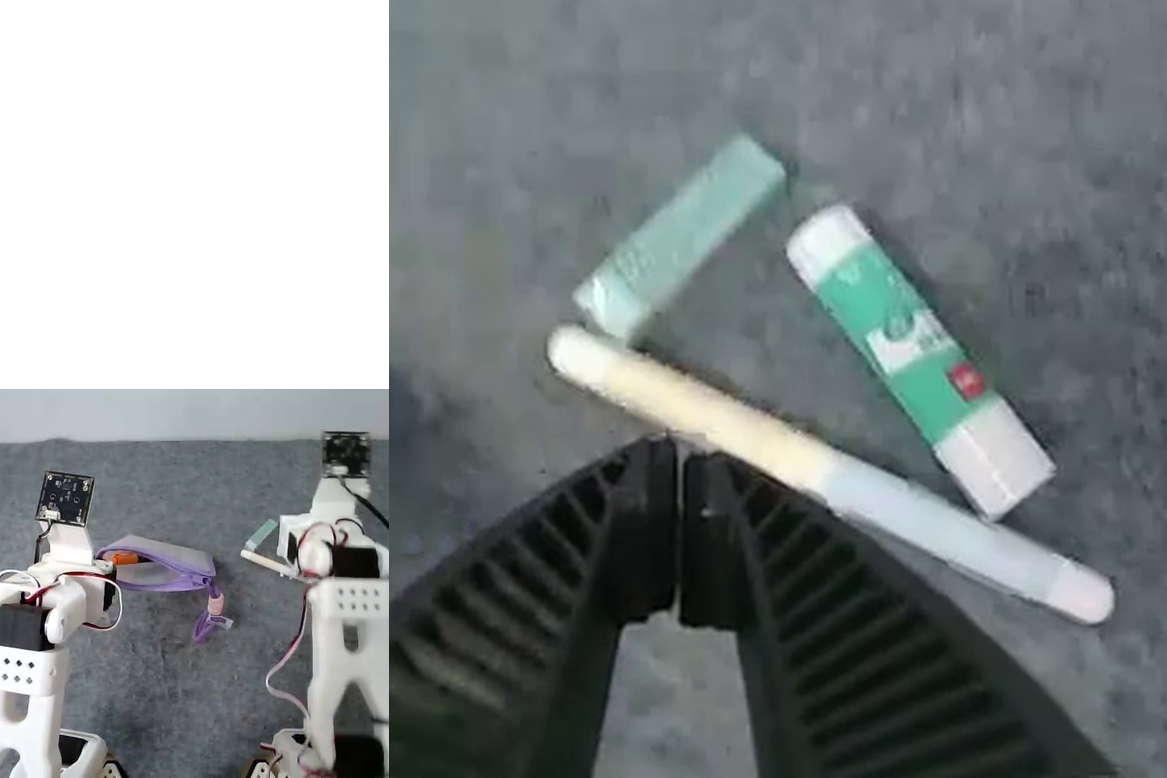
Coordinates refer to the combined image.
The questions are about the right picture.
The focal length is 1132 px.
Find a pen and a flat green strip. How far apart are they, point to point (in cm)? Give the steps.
Pen: pixel (823, 469), depth ≈ 27.2 cm
Flat green strip: pixel (679, 234), depth ≈ 30.0 cm
Offset across the image ≈ 6.8 cm
Depth offset = 30.0 - 27.2 = 2.8 cm
Straight-line distance = √(offset across the image² + depth offset²) = √(6.8² + 2.8²) = 7.4 cm
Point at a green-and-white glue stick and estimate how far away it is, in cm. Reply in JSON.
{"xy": [918, 353], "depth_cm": 27.2}
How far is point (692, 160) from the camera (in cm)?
31.3
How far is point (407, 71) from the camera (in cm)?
32.3
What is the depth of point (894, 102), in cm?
32.0
